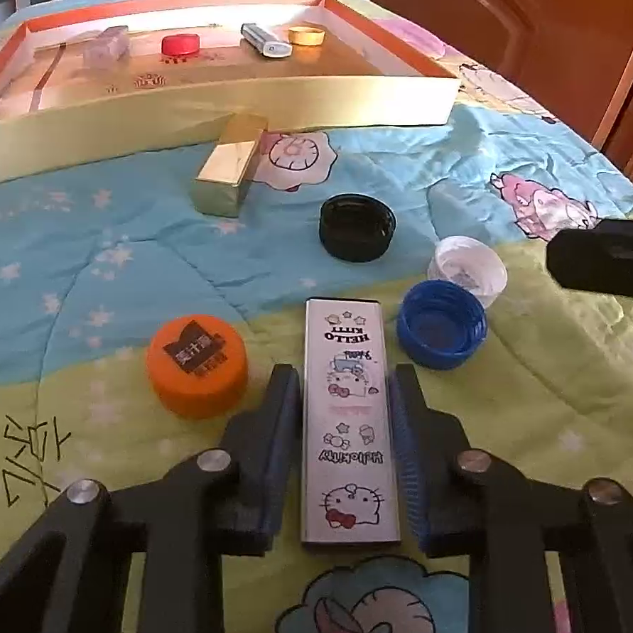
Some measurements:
From the long white Hello Kitty box at (349, 408) to the orange cap at (198, 364): what is the 3D move in camera-relative left/right, up/down and forward/back? Answer in m.
Answer: Left by 0.042 metres, then up by 0.012 metres, then back by 0.002 metres
Moving the black cap at (356, 227) toward the shallow tray at (180, 117): is that a move to the left or to the right in this view?
Answer: Left
Would you say the black cap at (356, 227) is farther from the viewer than the orange cap at (198, 364), or closer to the viewer?
Answer: Farther
In this gripper camera view, is the black cap at (356, 227) narrow enough to fit between fingers that open to 0.015 metres? (Y/N)
Answer: N
Looking at this image, is the white cap at (468, 264) too wide for a gripper whose fingers open to 0.05 metres? (Y/N)
Answer: N
To bring the white cap at (468, 264) to the gold box at (230, 167), should the robot move it toward the left or the right side of the image?
Answer: Left
I need the blue cap at (441, 325) at the gold box at (230, 167). Do I move it left or right in the picture?
Answer: Left
